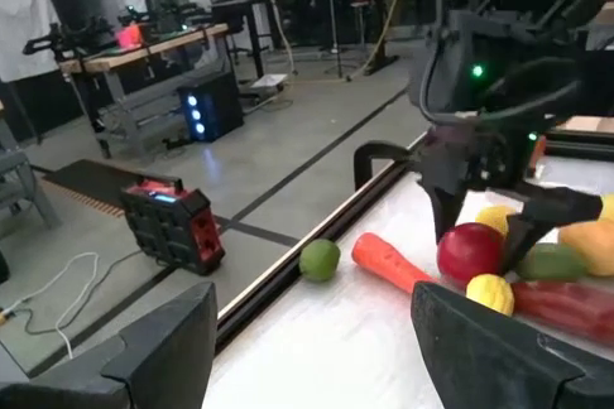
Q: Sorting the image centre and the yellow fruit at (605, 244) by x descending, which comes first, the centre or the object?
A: the object
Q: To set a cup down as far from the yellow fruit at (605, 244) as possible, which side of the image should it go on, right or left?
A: left
